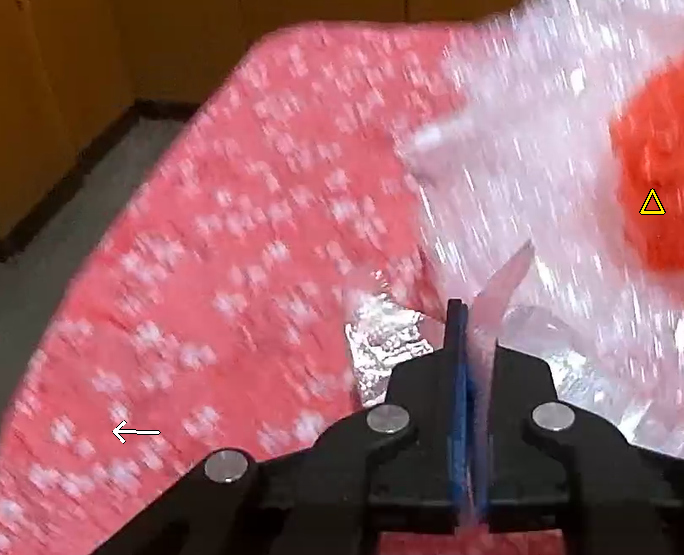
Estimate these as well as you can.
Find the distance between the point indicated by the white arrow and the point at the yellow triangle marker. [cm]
approx. 20.6 cm
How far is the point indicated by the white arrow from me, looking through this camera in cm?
approx. 17.4 cm
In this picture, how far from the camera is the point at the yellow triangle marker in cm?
approx. 15.0 cm
